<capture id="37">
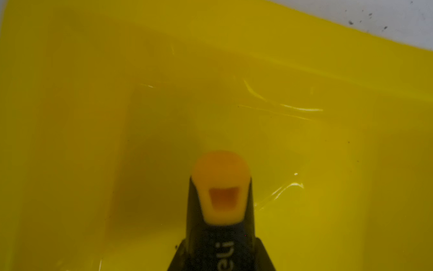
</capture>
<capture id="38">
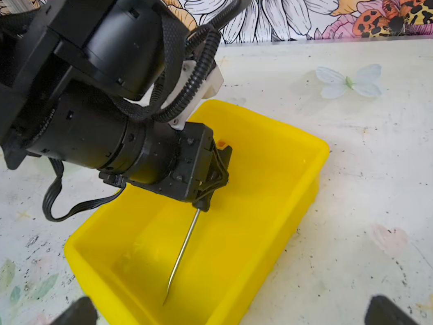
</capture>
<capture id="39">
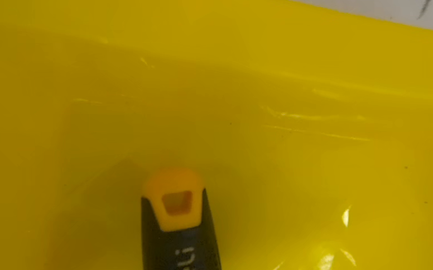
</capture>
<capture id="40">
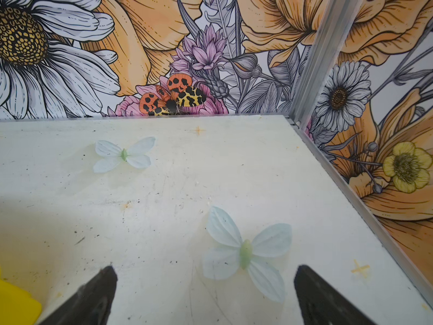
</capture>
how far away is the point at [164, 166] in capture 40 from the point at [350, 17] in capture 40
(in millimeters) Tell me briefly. Around 403 mm.
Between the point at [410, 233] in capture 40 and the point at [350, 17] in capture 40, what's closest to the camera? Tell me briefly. The point at [410, 233] in capture 40 is nearer.
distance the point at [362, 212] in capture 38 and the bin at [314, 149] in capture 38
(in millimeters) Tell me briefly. My estimate is 92 mm.
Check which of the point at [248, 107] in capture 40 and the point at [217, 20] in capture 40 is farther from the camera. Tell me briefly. That would be the point at [248, 107] in capture 40.
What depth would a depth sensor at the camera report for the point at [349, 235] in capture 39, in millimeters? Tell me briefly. It's 148 mm away.
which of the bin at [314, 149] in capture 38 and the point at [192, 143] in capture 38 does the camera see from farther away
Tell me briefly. That's the bin at [314, 149] in capture 38.
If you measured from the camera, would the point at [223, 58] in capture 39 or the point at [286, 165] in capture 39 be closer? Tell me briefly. I'd say the point at [223, 58] in capture 39.
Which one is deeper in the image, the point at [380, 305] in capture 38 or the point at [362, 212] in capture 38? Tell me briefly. The point at [362, 212] in capture 38, by depth.
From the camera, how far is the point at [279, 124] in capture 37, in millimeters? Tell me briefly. Maybe 131 mm.
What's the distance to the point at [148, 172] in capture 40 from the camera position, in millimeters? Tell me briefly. That's 279 mm.
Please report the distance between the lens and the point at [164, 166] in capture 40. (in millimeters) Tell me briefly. About 292 mm from the camera.
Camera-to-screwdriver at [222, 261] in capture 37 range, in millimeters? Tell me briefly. 71 mm.
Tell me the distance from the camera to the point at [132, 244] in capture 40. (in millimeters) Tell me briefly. I'd estimate 200 mm.
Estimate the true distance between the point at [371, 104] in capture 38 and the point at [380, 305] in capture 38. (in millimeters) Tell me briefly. Roughly 373 mm.
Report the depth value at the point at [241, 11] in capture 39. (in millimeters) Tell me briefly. 82 mm, roughly.
